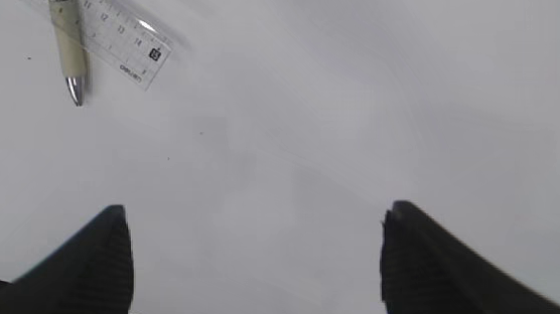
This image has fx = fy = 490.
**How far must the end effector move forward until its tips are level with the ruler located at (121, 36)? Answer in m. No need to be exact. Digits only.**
0.13

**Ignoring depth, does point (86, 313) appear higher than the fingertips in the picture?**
no

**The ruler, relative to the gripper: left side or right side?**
left

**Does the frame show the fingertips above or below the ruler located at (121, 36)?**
below

